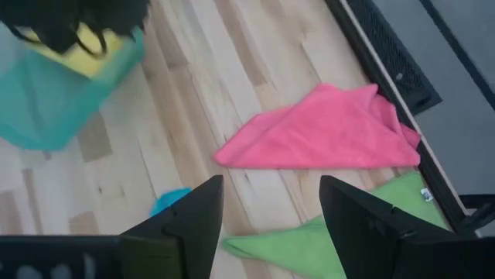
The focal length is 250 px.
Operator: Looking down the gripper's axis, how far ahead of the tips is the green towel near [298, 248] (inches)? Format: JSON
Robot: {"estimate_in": 8.2}
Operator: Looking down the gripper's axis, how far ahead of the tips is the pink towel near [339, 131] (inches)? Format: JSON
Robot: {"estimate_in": 13.1}
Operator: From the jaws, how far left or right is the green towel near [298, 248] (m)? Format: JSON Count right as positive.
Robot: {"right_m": 0.067}
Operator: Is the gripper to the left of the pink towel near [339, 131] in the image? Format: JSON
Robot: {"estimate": true}
